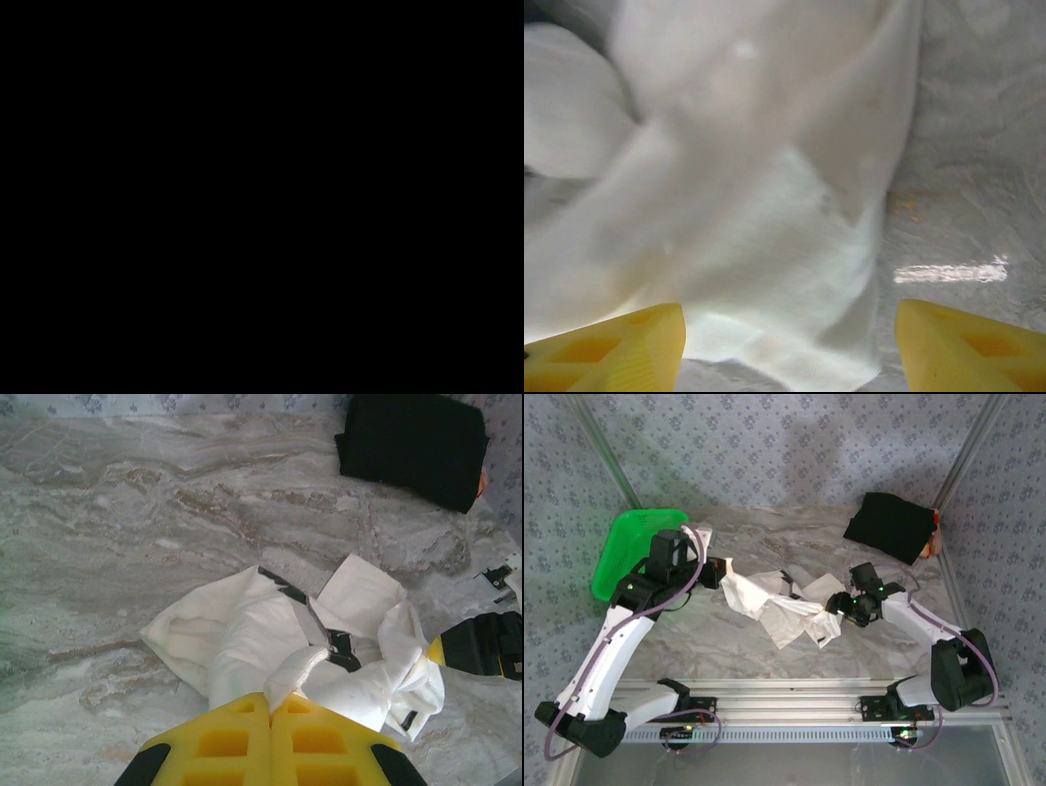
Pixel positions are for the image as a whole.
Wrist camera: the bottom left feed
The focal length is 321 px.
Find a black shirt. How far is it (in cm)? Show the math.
Position in the image: (412, 443)
Opposite edges: (346, 420), (482, 464)
Size in the image = √((482 − 346)² + (464 − 420)²) = 143 px
Actual size ≈ 27.6 cm
Distance = focal length × actual size ÷ size in the image = 321 × 27.6 ÷ 143 = 62.0 cm
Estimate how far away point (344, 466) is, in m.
0.589
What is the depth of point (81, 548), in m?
0.410
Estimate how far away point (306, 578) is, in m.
0.479
